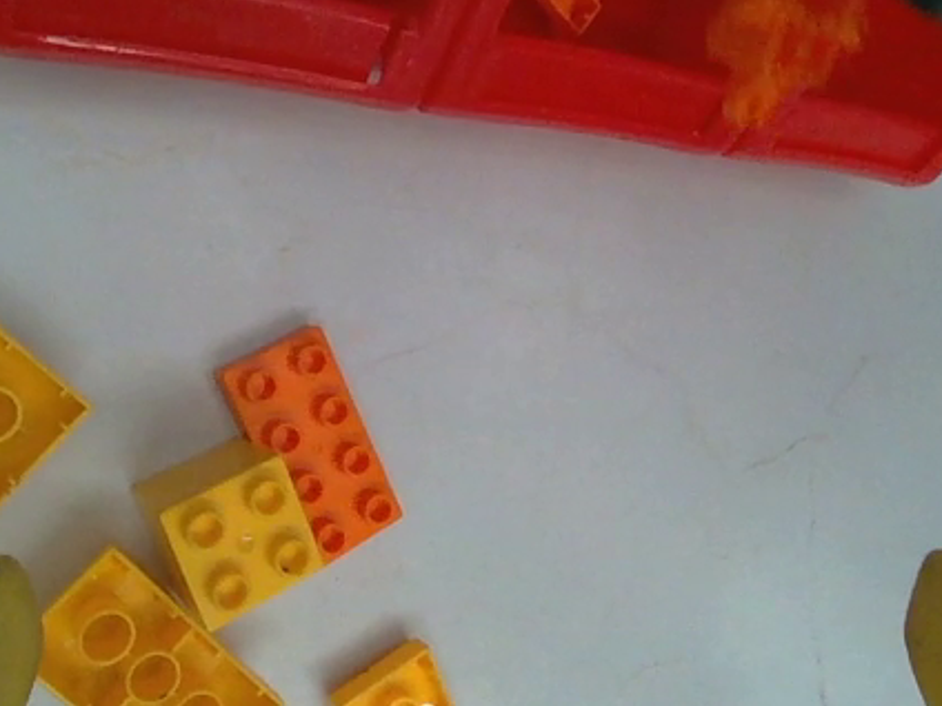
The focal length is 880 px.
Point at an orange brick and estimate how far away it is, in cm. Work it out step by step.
Location: (289, 396)
Opposite edges: (266, 349), (362, 539)
Size in the image = √((362 - 266)² + (539 - 349)²) = 213 px
Physical size ≈ 6.2 cm
Distance from the camera = focal length × physical size / size in the image = 880 × 6.2 / 213 = 25.6 cm
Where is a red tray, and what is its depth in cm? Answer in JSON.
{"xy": [407, 18], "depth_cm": 22.7}
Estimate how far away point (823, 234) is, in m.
0.376
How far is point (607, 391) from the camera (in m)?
0.313
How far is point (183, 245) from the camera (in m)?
0.242
